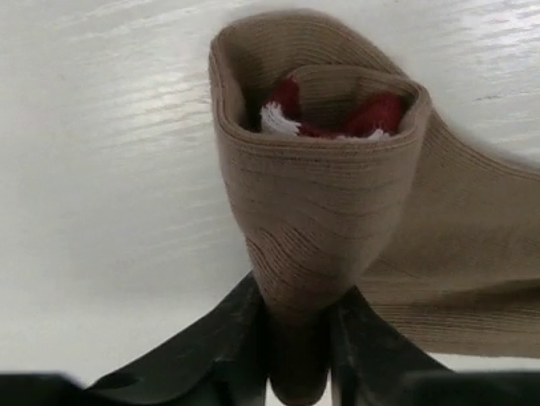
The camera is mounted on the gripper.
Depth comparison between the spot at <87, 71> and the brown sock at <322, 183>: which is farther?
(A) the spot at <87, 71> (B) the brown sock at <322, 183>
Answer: (A) the spot at <87, 71>
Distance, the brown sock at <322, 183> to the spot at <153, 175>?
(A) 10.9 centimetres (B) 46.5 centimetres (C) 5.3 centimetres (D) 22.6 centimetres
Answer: (C) 5.3 centimetres
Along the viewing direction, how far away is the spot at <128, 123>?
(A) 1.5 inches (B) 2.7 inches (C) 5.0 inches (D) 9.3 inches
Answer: (C) 5.0 inches
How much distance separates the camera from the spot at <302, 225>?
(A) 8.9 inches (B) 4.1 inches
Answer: (B) 4.1 inches
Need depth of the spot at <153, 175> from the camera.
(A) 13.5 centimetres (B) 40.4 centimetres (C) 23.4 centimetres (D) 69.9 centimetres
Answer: (A) 13.5 centimetres
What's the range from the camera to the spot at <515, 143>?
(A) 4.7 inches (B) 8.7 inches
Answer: (A) 4.7 inches
